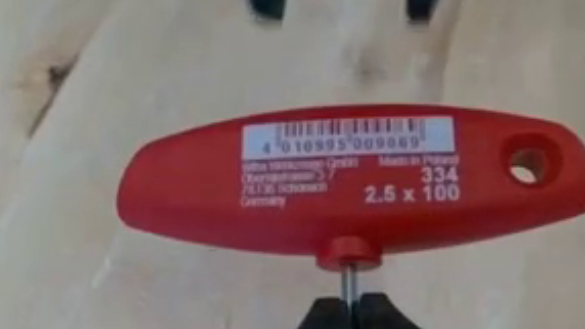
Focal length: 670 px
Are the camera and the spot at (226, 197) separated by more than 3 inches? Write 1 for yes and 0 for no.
1
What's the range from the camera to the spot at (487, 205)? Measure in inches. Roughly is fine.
Maybe 4 inches.
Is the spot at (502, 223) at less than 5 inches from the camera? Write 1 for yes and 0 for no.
1
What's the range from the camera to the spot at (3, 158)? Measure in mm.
Roughly 216 millimeters.
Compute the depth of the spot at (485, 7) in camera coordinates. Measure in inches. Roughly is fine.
Depth: 12 inches.
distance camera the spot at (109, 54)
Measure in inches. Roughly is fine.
The spot at (109, 54) sits about 10 inches away.
